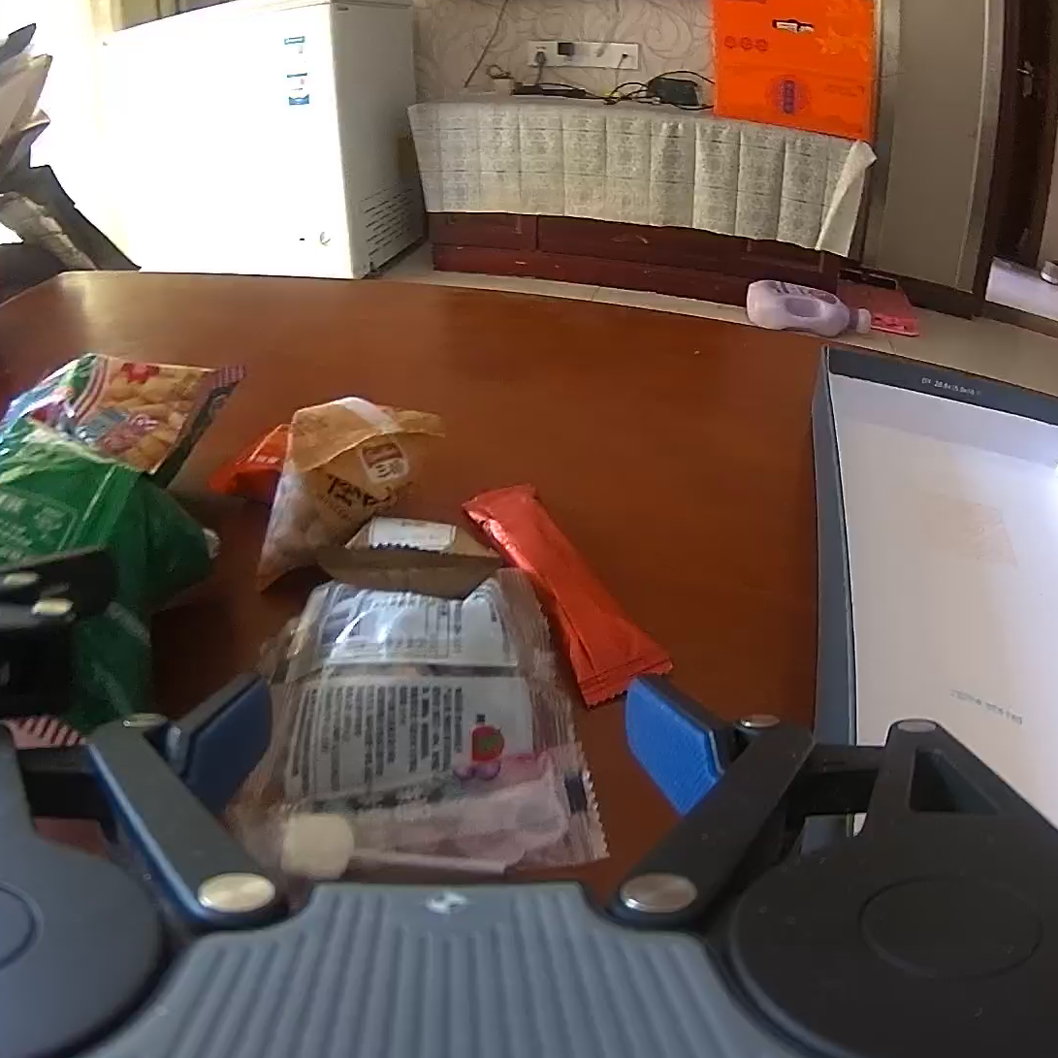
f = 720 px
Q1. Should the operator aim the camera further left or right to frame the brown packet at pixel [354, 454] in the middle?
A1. Left

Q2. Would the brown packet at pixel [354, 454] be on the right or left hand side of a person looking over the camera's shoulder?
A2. Left

